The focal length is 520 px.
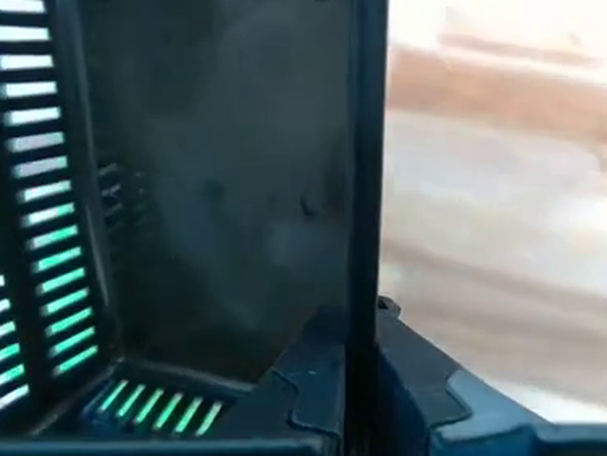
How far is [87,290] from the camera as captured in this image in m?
0.189

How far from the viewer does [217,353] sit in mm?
191

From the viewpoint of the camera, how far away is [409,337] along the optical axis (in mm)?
87

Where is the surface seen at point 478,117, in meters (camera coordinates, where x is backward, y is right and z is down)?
(-0.295, 0.098, -0.062)

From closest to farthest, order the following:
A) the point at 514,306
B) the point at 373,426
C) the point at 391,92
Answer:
the point at 373,426 < the point at 514,306 < the point at 391,92

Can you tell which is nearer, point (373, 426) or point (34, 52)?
point (373, 426)

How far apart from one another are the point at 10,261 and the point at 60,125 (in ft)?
0.160

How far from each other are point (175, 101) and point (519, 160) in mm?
196

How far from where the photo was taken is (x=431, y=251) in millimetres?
285

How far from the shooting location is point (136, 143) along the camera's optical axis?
182 millimetres

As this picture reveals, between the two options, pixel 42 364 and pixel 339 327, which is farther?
pixel 42 364

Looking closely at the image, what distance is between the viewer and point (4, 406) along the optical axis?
0.164 meters

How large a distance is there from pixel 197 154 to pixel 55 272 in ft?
0.210

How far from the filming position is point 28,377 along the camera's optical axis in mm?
171

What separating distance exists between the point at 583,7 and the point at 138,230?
275 mm

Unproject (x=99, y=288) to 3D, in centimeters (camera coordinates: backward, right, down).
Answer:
(-19.3, -7.6, 2.3)

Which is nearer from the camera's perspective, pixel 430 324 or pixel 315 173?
pixel 315 173

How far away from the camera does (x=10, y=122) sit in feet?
0.539

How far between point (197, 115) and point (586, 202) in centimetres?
21.3

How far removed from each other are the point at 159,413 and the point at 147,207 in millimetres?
72

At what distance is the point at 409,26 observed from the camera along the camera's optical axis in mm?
313

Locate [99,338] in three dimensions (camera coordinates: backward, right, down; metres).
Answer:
(-0.193, -0.076, 0.041)

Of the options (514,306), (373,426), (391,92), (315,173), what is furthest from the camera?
(391,92)
